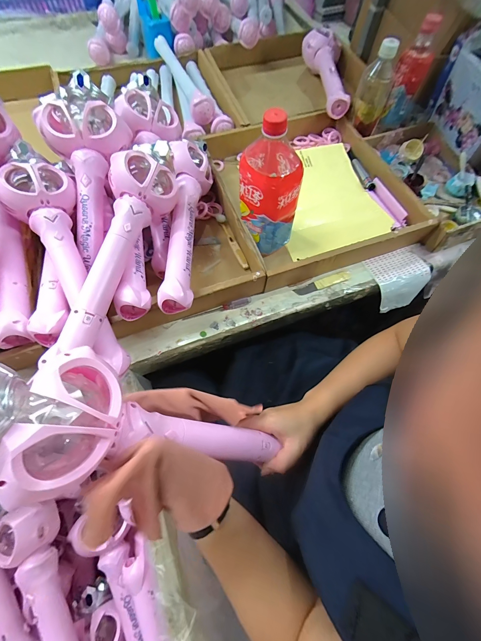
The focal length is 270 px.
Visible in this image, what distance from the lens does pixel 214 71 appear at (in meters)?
0.66

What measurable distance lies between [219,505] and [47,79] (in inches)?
38.26

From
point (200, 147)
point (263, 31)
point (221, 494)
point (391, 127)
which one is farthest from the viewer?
point (263, 31)

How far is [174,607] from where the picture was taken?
294mm

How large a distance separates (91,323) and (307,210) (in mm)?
454

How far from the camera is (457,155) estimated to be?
1.944ft

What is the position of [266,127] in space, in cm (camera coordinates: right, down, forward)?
(3.2, -23.9, 33.2)

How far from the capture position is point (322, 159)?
1.988 feet

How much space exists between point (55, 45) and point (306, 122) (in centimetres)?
78.5

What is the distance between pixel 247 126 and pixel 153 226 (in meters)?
0.34

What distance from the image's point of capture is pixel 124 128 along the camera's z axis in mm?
428

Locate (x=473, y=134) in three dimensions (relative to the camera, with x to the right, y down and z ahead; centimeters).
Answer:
(48.2, -38.5, 55.4)

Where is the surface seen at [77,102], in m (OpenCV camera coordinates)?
(-0.247, -0.330, 0.405)

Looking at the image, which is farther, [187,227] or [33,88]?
[33,88]

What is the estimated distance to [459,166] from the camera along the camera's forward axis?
598mm

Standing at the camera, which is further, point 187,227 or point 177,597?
point 187,227

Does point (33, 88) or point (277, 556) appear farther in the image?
point (33, 88)

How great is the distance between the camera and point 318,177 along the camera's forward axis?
589 millimetres

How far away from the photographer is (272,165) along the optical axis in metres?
0.44

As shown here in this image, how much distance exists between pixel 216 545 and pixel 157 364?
0.841 feet

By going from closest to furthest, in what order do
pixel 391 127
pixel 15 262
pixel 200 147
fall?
pixel 15 262
pixel 200 147
pixel 391 127

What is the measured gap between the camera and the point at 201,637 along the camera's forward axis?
0.973 feet

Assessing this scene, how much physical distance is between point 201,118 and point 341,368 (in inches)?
23.64
